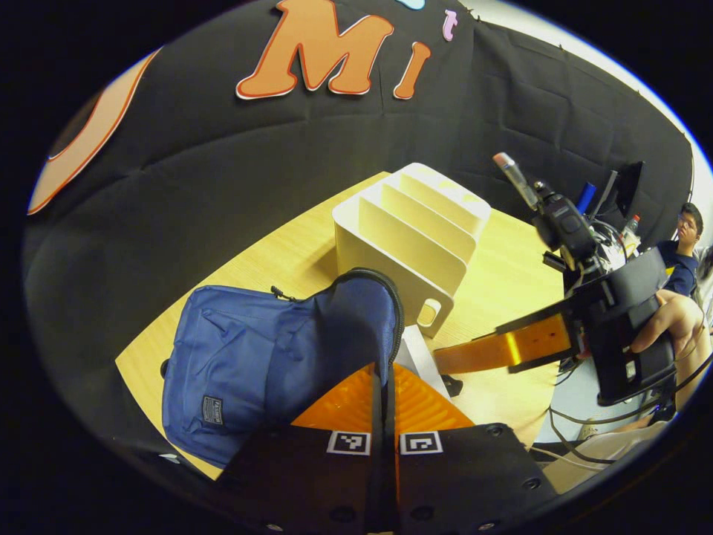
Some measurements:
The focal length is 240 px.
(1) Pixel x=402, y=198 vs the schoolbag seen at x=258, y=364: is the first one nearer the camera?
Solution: no
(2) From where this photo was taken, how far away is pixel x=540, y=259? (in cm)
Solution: 59.7 centimeters
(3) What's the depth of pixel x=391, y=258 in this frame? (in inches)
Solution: 13.2 inches
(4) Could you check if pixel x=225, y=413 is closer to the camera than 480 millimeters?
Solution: yes
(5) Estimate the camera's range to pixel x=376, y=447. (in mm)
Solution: 60 millimeters
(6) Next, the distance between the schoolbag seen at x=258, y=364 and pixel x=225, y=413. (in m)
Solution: 0.097 meters
